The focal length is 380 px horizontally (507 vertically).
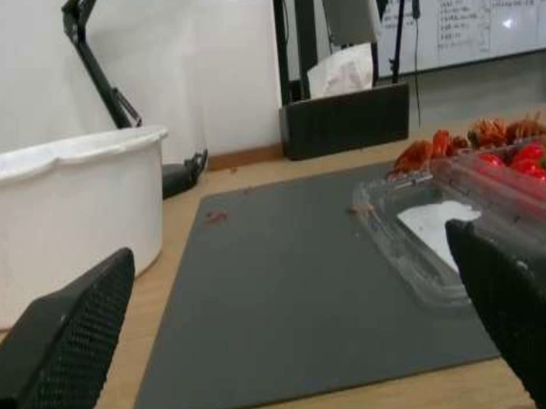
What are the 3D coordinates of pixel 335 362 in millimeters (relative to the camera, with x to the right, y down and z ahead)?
(33, 63, 200)

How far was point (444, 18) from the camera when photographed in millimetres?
2521

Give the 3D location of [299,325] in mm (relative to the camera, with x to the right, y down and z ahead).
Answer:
(16, 57, 234)

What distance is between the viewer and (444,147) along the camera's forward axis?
44.3 centimetres

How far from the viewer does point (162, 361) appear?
0.224 meters

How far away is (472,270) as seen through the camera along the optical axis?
0.351 ft

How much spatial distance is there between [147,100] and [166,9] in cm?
13.7

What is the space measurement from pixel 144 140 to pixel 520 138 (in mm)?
393

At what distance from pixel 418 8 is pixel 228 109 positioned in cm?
218.5

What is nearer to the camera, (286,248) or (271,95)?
(286,248)

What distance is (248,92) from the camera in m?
0.736

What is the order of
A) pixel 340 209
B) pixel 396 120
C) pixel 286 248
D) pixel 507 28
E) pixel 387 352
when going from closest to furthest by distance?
pixel 387 352 → pixel 286 248 → pixel 340 209 → pixel 396 120 → pixel 507 28

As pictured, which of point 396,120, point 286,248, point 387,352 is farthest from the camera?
point 396,120

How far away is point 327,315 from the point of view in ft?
0.785

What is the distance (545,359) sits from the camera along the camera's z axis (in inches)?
3.21

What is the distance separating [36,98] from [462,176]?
751 millimetres

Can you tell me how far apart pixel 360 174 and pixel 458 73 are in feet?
8.630

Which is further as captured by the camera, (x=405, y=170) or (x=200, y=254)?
(x=405, y=170)

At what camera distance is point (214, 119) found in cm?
73.8

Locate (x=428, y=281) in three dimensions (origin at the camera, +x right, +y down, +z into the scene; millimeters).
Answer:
(98, 36, 242)

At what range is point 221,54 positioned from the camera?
71.7cm

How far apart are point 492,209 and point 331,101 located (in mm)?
402

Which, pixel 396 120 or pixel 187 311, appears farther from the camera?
pixel 396 120
